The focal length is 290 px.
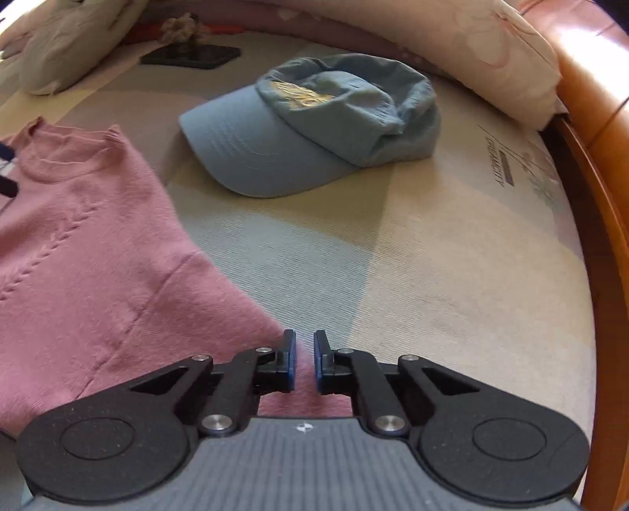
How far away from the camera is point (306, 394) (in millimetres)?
146

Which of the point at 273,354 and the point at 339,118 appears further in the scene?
the point at 339,118

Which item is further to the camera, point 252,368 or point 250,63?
point 250,63

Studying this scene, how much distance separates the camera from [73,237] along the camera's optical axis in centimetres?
17.4

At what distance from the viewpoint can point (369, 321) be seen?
0.187 m

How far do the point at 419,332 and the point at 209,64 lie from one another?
393 millimetres

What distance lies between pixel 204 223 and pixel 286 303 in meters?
0.085

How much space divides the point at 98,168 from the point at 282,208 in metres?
0.176

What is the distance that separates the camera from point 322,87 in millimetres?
235

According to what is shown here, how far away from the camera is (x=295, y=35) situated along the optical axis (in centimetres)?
39.0

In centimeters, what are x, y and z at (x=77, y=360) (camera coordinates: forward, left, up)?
(13.5, 14.0, -5.5)

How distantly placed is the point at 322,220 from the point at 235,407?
0.174 meters

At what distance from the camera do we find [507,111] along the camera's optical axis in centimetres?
34.2

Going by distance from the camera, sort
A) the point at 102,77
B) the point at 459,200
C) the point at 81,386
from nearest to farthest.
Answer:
the point at 81,386 < the point at 459,200 < the point at 102,77

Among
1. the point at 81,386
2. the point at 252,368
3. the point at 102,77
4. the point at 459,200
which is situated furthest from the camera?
the point at 102,77

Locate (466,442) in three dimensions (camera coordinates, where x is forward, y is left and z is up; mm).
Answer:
(46, -33, -35)

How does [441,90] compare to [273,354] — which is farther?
[441,90]

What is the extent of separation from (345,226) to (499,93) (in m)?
0.376

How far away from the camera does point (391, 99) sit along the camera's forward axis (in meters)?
0.230

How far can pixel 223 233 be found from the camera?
0.666 ft

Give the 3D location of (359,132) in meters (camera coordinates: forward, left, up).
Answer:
(0.218, -0.045, 0.113)

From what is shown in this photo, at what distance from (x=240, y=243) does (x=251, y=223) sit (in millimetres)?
19

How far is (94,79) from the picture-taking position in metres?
0.294
